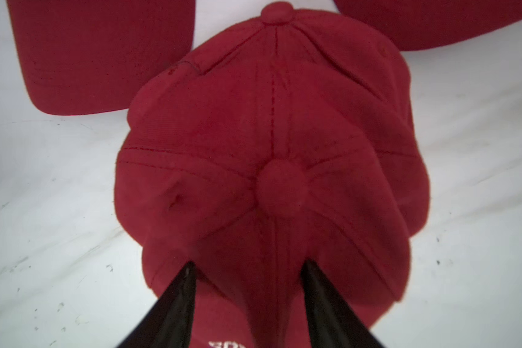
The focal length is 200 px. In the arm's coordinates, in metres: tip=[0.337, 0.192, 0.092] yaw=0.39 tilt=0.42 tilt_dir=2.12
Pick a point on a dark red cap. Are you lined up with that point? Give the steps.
Dark red cap: pixel (427, 14)
Going straight down, the gripper lands at: (250, 274)
Offset right in the image ≈ 0.110 m
Offset up in the image ≈ 0.136 m
Image right, in the arm's axes = (cos(yaw), sin(yaw)) = (cos(0.39), sin(0.39)) = (0.925, 0.380)
Image up, in the arm's axes = (-sin(yaw), cos(yaw)) = (-0.380, 0.925)
Move = offset right × image right + offset up × image up = 0.110 × (0.925, 0.380) + 0.136 × (-0.380, 0.925) = (0.050, 0.168) m
Target = tip + move = (0.337, 0.192) + (0.050, 0.168) = (0.387, 0.360) m
Length of the move = √(0.050² + 0.168²) = 0.175 m
Lined up (within 0.02 m)? 0.175 ≥ 0.02, so no
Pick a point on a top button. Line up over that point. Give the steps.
Top button: pixel (278, 12)
Going straight down, the gripper lands at: (250, 274)
Offset right in the image ≈ 0.012 m
Offset up in the image ≈ 0.116 m
Image right, in the arm's axes = (cos(yaw), sin(yaw)) = (cos(0.39), sin(0.39)) = (0.925, 0.380)
Image up, in the arm's axes = (-sin(yaw), cos(yaw)) = (-0.380, 0.925)
Move = offset right × image right + offset up × image up = 0.012 × (0.925, 0.380) + 0.116 × (-0.380, 0.925) = (-0.033, 0.112) m
Target = tip + move = (0.337, 0.192) + (-0.033, 0.112) = (0.304, 0.304) m
Length of the move = √((-0.033)² + 0.112²) = 0.117 m
Lined up to begin with (within 0.02 m)? 0.117 ≥ 0.02, so no
